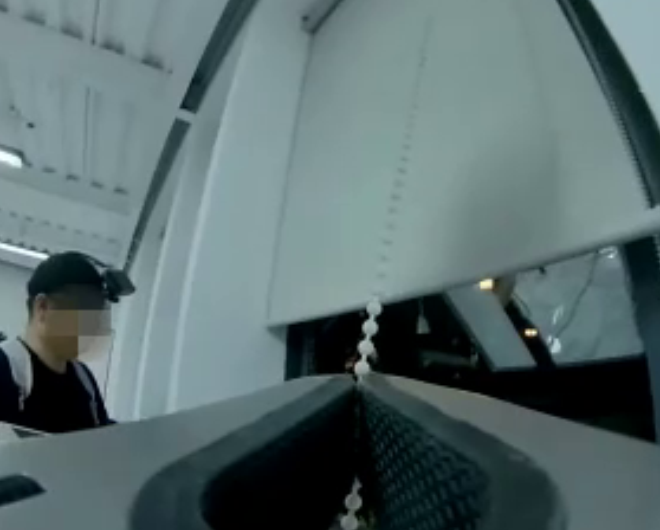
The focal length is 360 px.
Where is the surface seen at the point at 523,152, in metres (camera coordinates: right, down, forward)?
(0.227, -0.126, 0.367)

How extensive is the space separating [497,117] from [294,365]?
2.226 feet

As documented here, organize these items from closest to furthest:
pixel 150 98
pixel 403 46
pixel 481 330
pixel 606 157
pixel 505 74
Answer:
pixel 606 157 < pixel 505 74 < pixel 403 46 < pixel 481 330 < pixel 150 98

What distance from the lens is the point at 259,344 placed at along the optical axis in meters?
0.813

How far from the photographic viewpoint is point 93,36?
5.016ft

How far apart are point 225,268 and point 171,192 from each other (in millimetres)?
2241

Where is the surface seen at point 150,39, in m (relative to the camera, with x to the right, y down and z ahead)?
(-0.998, -1.167, 1.579)

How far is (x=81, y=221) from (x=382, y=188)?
497.6 centimetres

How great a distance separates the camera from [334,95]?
0.842 meters

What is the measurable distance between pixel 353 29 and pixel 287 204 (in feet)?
1.717

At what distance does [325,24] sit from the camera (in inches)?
41.44

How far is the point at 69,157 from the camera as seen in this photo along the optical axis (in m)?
2.742

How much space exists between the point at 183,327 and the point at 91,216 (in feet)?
14.150

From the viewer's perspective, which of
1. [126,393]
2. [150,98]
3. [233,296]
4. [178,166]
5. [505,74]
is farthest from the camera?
[126,393]

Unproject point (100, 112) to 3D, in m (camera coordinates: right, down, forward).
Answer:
(-1.656, -1.015, 2.168)

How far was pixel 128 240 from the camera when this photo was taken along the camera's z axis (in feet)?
13.624

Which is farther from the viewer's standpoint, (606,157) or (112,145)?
(112,145)

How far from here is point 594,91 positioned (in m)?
0.295

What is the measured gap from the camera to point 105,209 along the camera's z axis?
3375mm

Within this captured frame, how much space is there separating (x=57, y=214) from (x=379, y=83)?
195.29 inches

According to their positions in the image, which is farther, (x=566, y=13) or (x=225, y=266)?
(x=225, y=266)

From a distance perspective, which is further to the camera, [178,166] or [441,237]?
[178,166]

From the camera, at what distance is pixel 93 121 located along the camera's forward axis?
7.410ft
